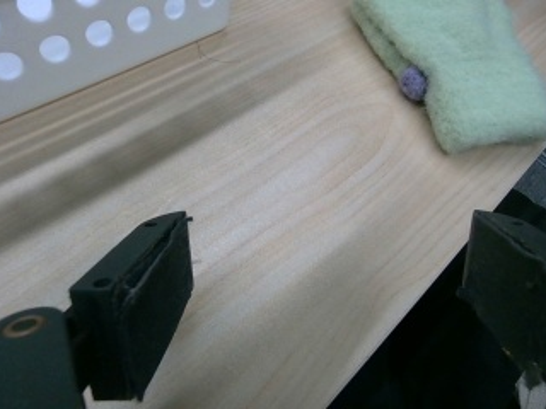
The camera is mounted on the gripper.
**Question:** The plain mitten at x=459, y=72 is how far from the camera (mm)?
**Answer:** 154 millimeters

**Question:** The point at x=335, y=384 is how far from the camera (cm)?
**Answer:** 10.9 centimeters

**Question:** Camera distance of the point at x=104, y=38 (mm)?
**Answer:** 132 millimeters

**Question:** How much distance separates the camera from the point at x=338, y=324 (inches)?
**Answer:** 4.6 inches

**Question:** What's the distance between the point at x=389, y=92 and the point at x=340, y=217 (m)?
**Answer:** 0.073 meters

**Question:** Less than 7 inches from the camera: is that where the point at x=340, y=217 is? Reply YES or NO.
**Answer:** YES

